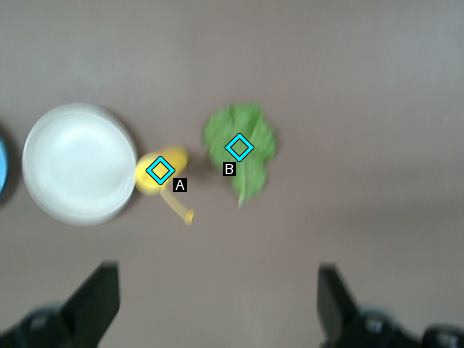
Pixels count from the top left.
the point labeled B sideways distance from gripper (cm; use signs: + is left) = -0.7
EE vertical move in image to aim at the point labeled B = up
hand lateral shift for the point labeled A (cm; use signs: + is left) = +9.7
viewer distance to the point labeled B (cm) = 56.7
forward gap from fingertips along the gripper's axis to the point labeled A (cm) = 28.4
